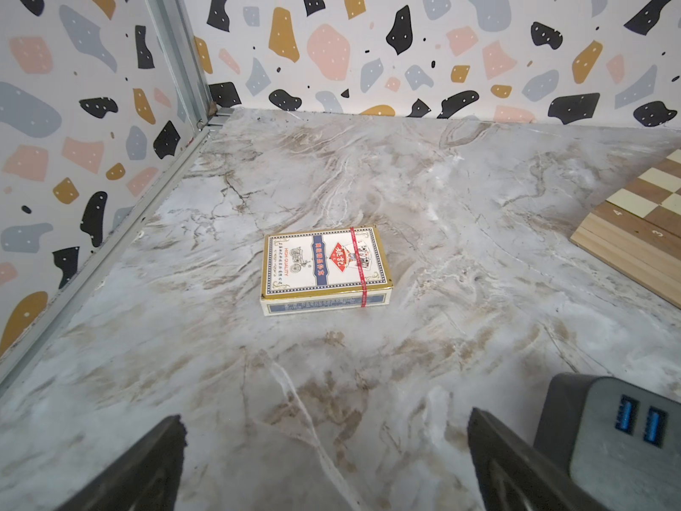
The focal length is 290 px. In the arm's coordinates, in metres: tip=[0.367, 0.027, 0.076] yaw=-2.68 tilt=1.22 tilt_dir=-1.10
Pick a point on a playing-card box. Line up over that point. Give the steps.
Playing-card box: at (322, 269)
Spot straight below the gripper: (329, 471)
Offset right in the picture ≈ -0.004 m
Offset up in the picture ≈ 0.109 m
Picture right, in the arm's axes = (cos(yaw), sin(yaw)) = (cos(-2.68), sin(-2.68)) = (-0.895, -0.445)
Picture up, in the arm's axes = (-sin(yaw), cos(yaw)) = (0.445, -0.895)
Move = offset right × picture right + offset up × picture up = -0.004 × (-0.895, -0.445) + 0.109 × (0.445, -0.895) = (0.052, -0.096) m
Target = tip + move = (0.367, 0.027) + (0.052, -0.096) = (0.419, -0.069) m
Distance to move = √(0.052² + (-0.096)²) = 0.109 m
Lined up to begin with (within 0.02 m)? 0.109 ≥ 0.02, so no
